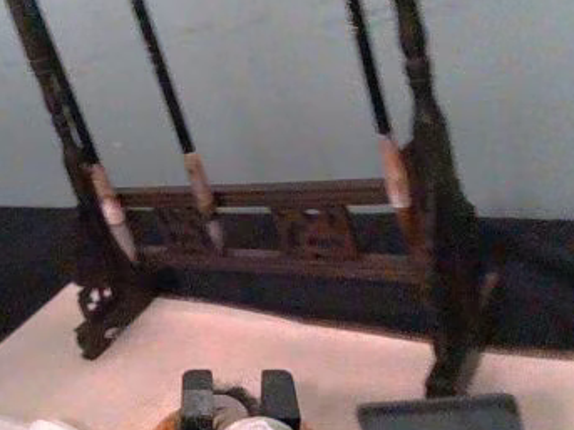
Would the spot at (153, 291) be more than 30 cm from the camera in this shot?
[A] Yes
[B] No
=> [A]
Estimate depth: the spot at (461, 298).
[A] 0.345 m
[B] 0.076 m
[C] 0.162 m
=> [A]
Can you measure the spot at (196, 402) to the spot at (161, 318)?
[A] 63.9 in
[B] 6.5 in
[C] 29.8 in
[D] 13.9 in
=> [D]
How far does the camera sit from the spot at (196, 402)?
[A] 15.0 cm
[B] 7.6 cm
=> [A]
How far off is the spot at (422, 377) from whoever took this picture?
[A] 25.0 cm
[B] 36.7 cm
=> [B]
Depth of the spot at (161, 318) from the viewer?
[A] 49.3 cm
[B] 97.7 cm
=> [A]
